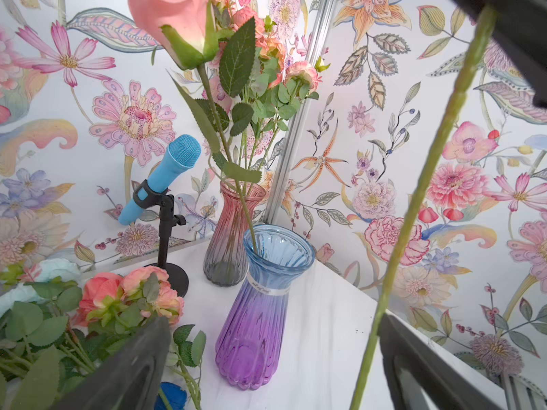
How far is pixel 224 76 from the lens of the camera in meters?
0.206

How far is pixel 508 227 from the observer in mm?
501

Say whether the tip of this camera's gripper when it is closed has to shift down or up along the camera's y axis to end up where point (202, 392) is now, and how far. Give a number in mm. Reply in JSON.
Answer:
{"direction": "down", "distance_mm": 204}

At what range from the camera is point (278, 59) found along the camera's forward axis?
1.759ft

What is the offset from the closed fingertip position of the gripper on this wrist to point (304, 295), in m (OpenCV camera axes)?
(0.076, 0.161, 0.479)

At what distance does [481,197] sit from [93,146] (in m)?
0.806

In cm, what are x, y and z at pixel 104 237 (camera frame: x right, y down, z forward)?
(-35.2, 6.2, 48.3)

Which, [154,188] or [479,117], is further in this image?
[479,117]

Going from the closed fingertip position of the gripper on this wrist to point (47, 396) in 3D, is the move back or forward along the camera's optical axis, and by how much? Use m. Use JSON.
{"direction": "forward", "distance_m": 0.131}

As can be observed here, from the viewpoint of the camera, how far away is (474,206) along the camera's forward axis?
20.97 inches

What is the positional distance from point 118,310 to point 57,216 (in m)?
0.193

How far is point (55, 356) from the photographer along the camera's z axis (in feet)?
0.770

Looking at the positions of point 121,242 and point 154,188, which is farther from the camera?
point 121,242

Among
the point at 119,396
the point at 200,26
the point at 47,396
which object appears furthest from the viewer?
the point at 47,396

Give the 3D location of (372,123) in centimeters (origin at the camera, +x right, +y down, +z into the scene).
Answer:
(28.2, -22.0, 64.8)

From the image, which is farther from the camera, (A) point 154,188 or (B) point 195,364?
(A) point 154,188

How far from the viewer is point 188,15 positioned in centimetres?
14.2

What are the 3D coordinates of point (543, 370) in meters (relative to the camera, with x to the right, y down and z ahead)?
(0.582, 0.333, 0.497)

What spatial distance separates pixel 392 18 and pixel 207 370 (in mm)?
838

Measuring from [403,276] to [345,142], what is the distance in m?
0.399

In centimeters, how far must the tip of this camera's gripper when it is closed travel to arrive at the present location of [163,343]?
4.8

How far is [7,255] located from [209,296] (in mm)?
335

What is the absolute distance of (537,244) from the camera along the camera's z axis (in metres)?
0.478

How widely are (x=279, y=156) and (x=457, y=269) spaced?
59.2cm

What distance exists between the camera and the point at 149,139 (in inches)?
18.55

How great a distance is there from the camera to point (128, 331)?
1.159 ft

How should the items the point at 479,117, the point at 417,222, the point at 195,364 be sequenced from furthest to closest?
the point at 417,222 > the point at 479,117 > the point at 195,364
